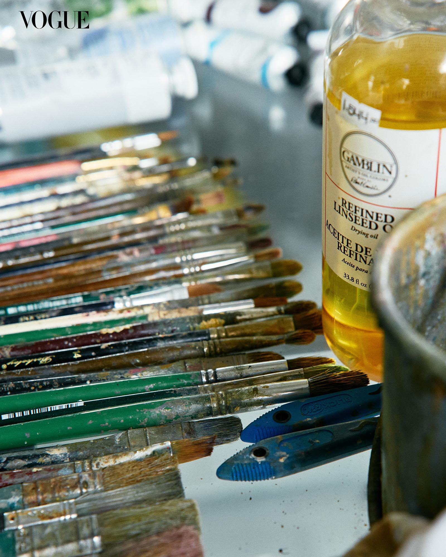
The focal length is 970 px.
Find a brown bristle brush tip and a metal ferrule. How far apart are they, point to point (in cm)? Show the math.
Brown bristle brush tip: at (145, 520), depth ≈ 48.3 cm
Metal ferrule: at (258, 396), depth ≈ 54.4 cm
Offset in the image plane ≈ 8.0 cm
Depth offset = 54.4 − 48.3 = 6.1 cm
Total distance = √(offset in the image plane² + depth offset²) = √(8.0² + 6.1²) = 10.1 cm
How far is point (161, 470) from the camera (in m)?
0.511
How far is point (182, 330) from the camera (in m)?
0.596
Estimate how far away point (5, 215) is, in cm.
73.5
